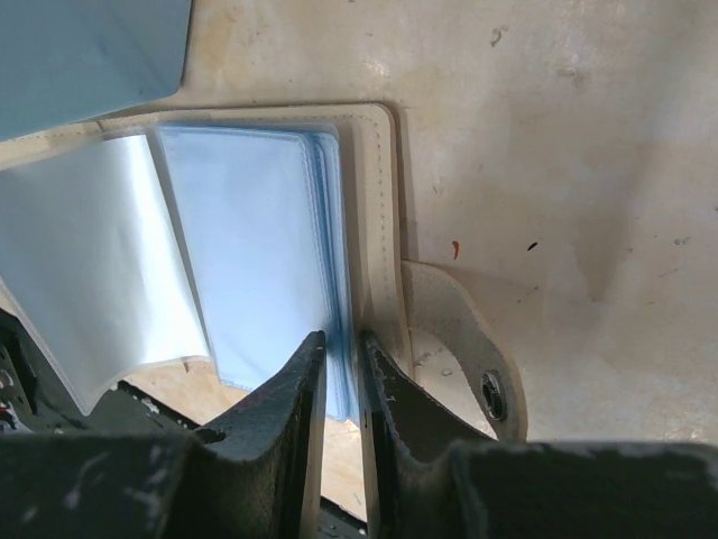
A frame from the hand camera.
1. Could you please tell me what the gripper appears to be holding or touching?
The gripper's fingers are at the edge of an open beige wallet-like case with clear plastic sleeves.
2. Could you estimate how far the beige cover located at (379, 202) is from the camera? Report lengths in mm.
123mm
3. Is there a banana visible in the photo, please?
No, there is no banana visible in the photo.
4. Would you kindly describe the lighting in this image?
Bright, with soft shadows and some glare.
